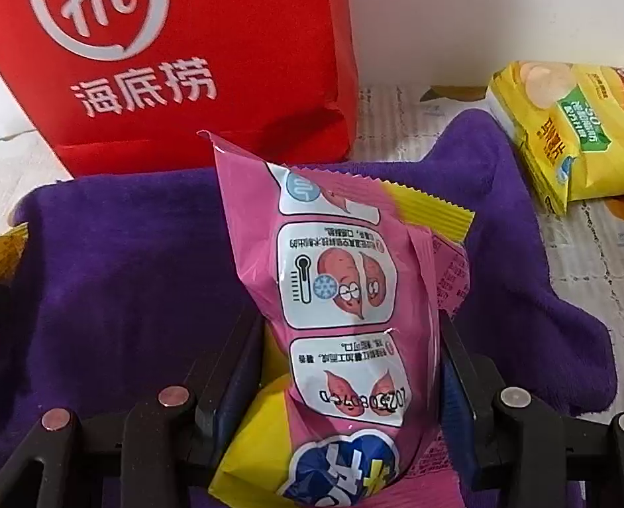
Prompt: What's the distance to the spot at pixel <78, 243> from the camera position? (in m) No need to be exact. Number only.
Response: 0.25

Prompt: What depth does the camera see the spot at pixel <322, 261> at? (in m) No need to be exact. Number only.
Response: 0.09

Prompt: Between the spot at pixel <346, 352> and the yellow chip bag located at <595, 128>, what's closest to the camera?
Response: spot at pixel <346, 352>

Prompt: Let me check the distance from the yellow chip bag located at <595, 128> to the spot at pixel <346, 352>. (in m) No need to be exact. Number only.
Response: 0.21

